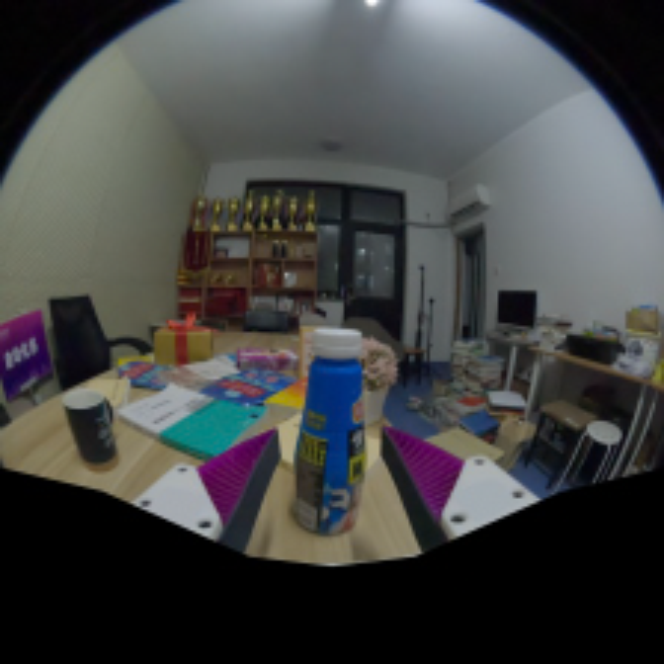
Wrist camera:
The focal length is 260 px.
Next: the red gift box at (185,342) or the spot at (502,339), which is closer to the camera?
The red gift box at (185,342)
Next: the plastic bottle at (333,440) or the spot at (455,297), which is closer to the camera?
The plastic bottle at (333,440)
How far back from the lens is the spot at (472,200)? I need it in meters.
2.571 m
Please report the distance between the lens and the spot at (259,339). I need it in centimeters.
139.8 cm
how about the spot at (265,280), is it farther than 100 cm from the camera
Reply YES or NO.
YES
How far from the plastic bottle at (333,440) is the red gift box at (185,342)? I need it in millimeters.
703 mm
